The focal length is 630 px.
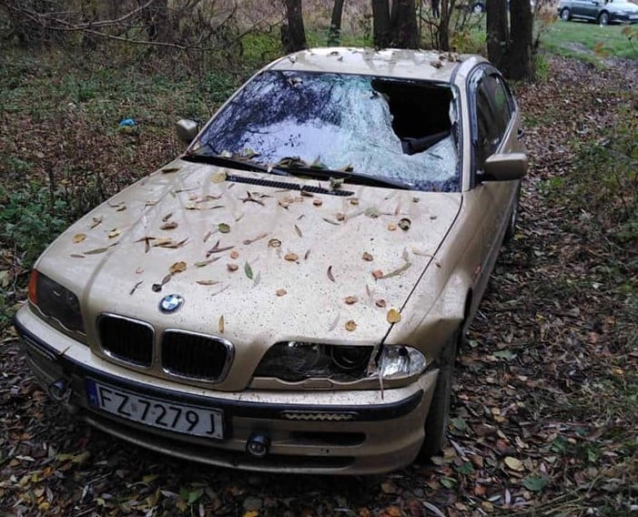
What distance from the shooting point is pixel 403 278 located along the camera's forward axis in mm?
2670

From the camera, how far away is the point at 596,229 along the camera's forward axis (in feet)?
17.4

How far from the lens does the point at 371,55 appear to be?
4312mm

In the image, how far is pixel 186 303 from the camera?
8.09 ft

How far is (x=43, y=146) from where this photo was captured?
6965 mm

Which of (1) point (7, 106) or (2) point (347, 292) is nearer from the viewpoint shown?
(2) point (347, 292)

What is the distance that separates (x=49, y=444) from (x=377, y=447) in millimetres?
1634

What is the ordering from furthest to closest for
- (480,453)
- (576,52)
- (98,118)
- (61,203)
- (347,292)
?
(576,52) > (98,118) > (61,203) > (480,453) > (347,292)

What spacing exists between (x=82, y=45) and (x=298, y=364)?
8.00 m

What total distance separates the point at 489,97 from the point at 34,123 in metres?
5.72

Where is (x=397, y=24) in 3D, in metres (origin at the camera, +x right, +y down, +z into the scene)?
(1.44, -4.33, 11.64)

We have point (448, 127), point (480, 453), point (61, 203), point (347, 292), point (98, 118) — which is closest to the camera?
point (347, 292)

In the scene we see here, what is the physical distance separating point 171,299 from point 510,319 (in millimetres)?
2581

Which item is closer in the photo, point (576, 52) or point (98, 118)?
point (98, 118)

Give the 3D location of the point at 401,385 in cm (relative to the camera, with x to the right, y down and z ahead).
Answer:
(32, 49, 242)

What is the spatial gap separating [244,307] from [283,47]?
37.6ft

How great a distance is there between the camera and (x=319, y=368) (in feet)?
7.86

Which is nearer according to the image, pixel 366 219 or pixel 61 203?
pixel 366 219

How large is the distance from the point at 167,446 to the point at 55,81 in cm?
836

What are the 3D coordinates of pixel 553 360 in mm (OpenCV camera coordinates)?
(1413, 616, 3795)

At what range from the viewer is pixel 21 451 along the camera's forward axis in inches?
118

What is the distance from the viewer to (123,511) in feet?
8.67

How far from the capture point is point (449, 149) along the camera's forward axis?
359cm
